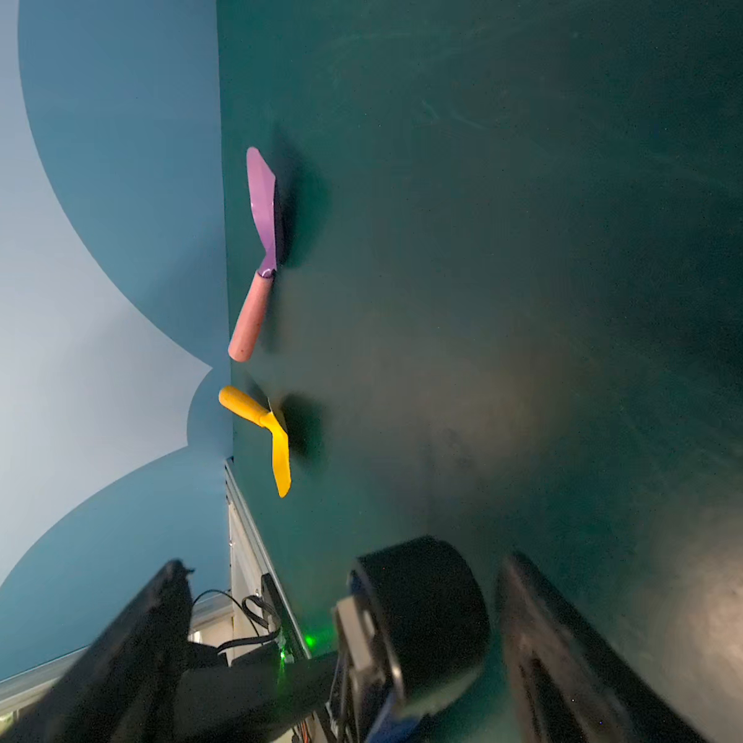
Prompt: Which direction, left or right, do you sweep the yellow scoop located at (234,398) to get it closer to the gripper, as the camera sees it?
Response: Right

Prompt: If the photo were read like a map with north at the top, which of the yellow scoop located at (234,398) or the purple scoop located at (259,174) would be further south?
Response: The yellow scoop

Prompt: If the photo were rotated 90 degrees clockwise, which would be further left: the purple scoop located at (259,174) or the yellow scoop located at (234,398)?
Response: The yellow scoop

